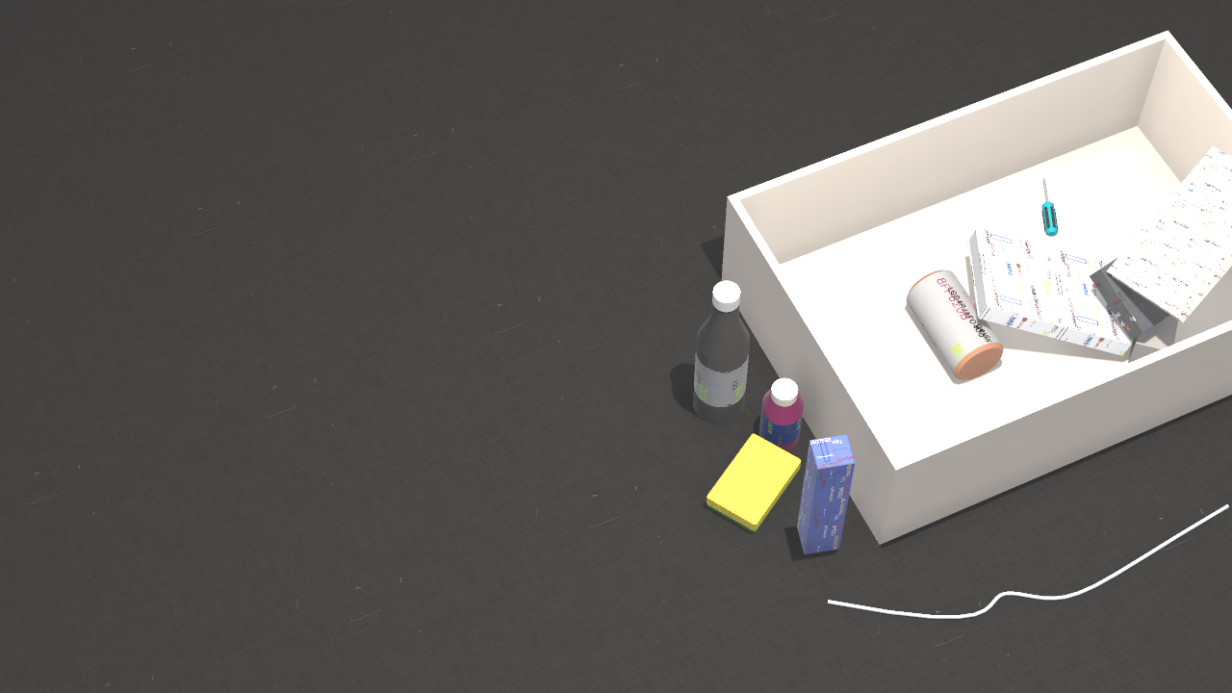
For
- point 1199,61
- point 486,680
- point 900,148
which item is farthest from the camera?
point 1199,61

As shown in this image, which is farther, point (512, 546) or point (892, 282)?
point (892, 282)

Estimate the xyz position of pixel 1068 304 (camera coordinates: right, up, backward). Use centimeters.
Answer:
(53.2, 4.9, -246.3)

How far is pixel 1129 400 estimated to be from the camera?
92.46 inches

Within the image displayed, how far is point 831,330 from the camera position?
99.06 inches

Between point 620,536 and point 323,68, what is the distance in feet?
2.601

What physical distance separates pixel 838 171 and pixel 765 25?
39.8cm

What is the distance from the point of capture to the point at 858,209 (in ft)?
8.355

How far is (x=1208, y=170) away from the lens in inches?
94.13

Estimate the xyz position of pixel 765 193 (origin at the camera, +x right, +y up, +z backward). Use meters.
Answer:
(0.174, 0.177, -2.429)

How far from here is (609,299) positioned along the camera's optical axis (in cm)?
254.5

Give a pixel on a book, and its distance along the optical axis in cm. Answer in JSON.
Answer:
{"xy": [1042, 292], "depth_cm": 246.2}

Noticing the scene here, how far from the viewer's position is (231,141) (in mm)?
2681

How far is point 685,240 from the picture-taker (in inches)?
102.10

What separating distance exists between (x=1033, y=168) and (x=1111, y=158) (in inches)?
4.02

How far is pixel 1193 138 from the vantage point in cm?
256.8

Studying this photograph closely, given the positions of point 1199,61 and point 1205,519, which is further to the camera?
point 1199,61

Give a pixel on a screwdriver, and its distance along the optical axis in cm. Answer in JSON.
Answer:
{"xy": [1049, 215], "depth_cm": 259.0}

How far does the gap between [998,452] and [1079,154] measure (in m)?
0.535
